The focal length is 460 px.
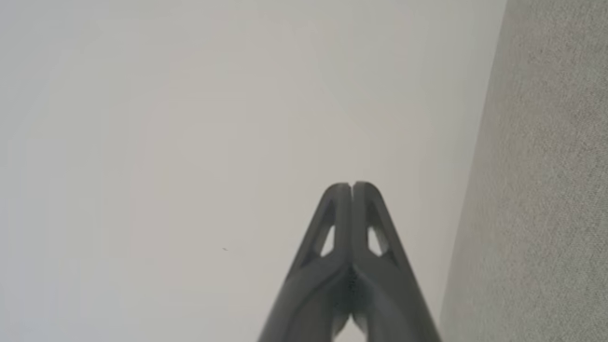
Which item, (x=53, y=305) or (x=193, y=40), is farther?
(x=53, y=305)

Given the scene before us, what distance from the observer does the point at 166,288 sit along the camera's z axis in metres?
0.727

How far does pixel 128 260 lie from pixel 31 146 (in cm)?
20.8

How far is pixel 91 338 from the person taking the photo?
0.785m

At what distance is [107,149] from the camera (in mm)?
634

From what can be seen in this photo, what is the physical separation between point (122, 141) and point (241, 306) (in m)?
0.308

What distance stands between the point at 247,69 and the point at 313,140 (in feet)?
0.420

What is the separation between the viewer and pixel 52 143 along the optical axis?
630 mm

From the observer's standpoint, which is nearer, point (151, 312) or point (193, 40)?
point (193, 40)

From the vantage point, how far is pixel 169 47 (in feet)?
1.887

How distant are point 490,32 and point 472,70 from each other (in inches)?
2.07

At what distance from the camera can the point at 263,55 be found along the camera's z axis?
1.896ft

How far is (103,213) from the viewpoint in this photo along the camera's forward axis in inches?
26.71

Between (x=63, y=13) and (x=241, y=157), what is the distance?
0.270 meters

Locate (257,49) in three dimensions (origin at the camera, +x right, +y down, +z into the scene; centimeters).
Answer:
(-5.7, -15.1, 57.5)

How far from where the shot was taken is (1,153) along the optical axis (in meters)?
0.635

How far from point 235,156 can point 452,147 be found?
0.302 metres

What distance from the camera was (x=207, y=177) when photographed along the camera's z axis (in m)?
0.654

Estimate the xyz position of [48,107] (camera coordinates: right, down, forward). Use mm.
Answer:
(-321, -81, 607)

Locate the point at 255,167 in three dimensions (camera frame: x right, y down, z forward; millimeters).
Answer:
(-66, -6, 647)
